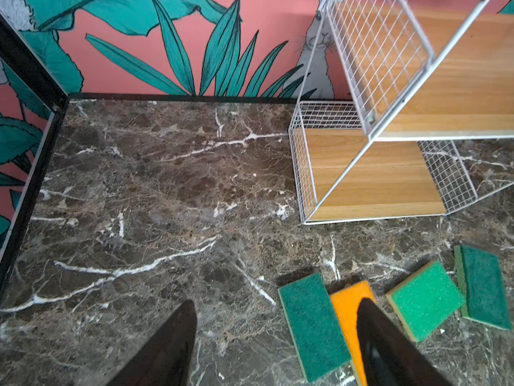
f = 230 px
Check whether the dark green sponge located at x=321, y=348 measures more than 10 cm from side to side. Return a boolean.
false

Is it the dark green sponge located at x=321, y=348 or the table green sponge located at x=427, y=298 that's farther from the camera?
the table green sponge

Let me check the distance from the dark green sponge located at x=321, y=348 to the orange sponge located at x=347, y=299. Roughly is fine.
7 cm

